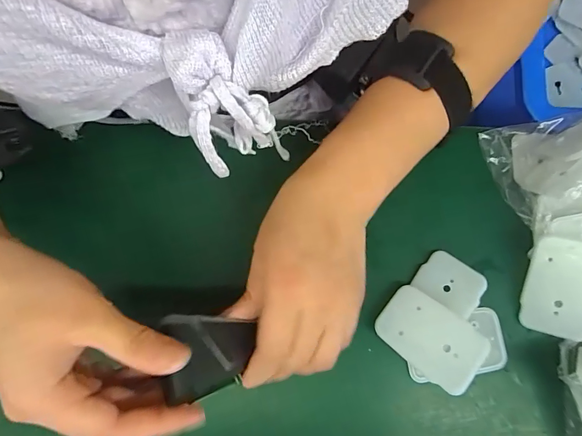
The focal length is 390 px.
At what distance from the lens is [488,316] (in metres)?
0.263

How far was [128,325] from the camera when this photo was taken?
8.31 inches

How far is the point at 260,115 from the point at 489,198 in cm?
19.9

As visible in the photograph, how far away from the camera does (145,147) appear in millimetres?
314

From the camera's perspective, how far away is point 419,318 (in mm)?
255

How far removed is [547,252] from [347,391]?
175 mm

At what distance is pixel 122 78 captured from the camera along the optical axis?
186mm

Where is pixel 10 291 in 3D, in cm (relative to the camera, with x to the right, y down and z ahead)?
(-12.8, 3.4, 19.3)

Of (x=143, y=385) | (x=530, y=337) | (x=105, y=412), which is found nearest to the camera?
(x=105, y=412)

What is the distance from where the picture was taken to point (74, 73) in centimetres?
18.4

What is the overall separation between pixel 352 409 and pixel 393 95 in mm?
223

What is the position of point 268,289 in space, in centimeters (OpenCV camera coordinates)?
(-1.1, 3.9, 21.4)

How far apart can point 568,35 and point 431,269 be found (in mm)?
380

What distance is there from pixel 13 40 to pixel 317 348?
19.9 centimetres

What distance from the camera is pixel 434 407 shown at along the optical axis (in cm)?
25.0

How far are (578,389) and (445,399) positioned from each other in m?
0.079

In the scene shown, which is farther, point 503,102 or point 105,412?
point 503,102

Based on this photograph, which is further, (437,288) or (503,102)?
(503,102)

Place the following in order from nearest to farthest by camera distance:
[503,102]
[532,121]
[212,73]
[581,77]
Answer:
[212,73], [532,121], [503,102], [581,77]

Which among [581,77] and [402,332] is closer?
[402,332]

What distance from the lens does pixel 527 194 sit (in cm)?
27.3

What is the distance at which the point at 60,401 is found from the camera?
7.63 inches

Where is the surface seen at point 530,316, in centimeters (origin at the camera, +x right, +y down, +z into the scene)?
(16.8, 6.9, 25.6)
